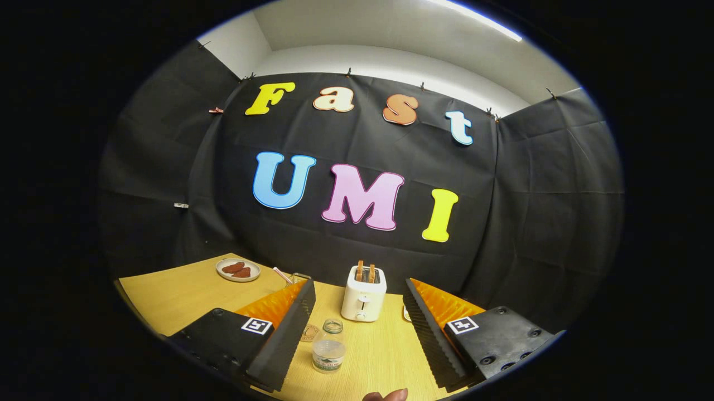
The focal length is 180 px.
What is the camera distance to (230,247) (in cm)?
82.0

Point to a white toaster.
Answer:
[363,301]

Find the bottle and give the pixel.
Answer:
(329,346)

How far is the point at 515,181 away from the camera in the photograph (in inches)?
29.61

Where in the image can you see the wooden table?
(184,292)

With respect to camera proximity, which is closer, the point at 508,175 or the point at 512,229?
the point at 512,229

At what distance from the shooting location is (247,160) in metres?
0.832

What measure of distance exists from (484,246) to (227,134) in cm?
172.6

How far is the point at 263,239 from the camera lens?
2.700ft

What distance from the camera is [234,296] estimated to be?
0.433m

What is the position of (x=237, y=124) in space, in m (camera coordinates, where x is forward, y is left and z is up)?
(0.836, 0.790, 0.606)

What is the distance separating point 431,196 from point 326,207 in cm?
50.9

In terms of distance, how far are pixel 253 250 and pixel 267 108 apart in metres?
0.957

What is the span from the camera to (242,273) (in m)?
0.600

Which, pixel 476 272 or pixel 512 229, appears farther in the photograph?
pixel 476 272

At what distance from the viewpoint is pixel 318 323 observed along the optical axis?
1.333 ft

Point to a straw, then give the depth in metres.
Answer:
[278, 271], 0.490 metres

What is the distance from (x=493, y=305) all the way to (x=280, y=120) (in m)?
1.630

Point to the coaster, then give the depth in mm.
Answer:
(308, 333), 349 mm

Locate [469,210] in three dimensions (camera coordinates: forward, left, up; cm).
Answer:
(85.4, -56.5, -1.8)

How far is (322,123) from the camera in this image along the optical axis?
84.7cm
